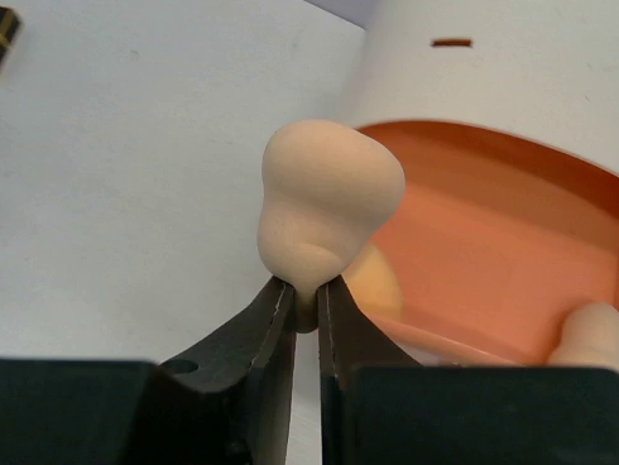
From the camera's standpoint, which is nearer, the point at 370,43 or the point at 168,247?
the point at 370,43

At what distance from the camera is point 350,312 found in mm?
107

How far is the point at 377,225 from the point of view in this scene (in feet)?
0.45

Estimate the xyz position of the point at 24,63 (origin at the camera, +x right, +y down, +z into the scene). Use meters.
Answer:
(-0.296, -0.176, 0.518)

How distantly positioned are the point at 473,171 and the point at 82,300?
1.119 ft

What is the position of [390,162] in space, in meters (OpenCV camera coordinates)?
(0.022, -0.019, 0.132)

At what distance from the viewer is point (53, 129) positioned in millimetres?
494

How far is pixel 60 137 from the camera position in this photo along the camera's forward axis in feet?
1.61

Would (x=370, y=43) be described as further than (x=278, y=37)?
No

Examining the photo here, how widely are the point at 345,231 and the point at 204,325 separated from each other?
0.33 meters

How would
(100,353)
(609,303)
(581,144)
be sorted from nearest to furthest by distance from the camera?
(581,144)
(609,303)
(100,353)

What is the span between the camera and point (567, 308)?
284mm

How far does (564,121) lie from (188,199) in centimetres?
34.2

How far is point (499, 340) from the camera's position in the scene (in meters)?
0.27

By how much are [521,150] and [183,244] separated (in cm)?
30.1

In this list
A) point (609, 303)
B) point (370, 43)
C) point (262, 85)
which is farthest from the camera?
point (262, 85)

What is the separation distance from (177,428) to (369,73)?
0.900 ft

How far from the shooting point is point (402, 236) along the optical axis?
0.29 metres

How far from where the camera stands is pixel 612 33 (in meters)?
0.27

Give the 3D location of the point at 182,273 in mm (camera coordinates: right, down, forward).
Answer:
(-114, 37, 453)

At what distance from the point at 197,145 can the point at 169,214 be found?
0.255 ft

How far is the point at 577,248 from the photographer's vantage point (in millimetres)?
298

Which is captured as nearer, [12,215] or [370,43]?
[370,43]
